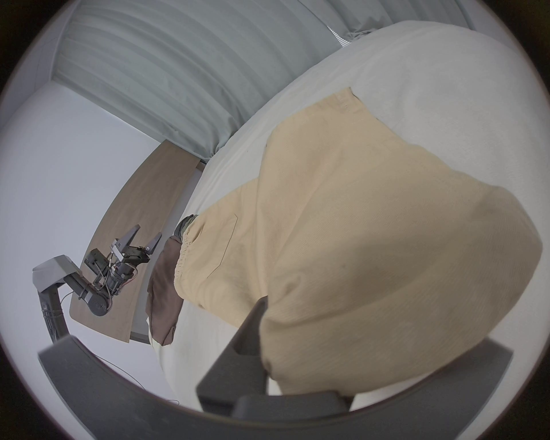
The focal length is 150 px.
Query: Between the surface at (171, 181) and the surface at (281, 162), which is at greater depth?
Result: The surface at (171, 181).
Query: Between the surface at (236, 127) and the surface at (244, 156), which is at greater depth?
Result: The surface at (236, 127).
Query: Between the surface at (184, 338) and the surface at (268, 176), which is at greater depth?
Result: The surface at (184, 338).
Query: Work out how far the surface at (228, 150) is from the camera's viewpoint. A rough figure will do.
Result: 0.83 m.
Query: Calculate the distance from the surface at (281, 162) to the surface at (236, 127). A rough figure will do.
Result: 1.16 m.
